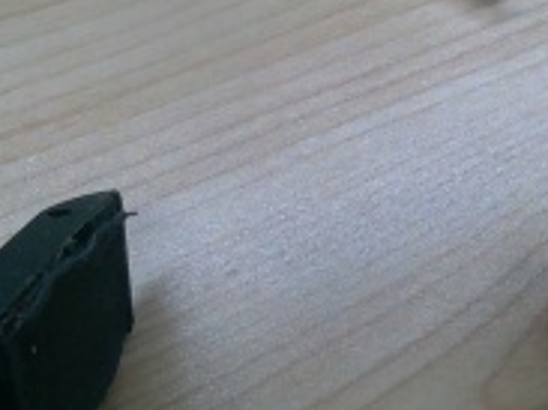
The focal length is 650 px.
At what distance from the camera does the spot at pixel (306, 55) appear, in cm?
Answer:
about 13 cm
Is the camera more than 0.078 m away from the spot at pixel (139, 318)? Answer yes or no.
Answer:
yes
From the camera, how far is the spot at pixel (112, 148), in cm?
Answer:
about 12 cm
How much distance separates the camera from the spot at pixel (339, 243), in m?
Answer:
about 0.11 m
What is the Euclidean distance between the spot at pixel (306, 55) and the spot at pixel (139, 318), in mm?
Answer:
about 61 mm
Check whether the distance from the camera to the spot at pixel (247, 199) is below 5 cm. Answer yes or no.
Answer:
no
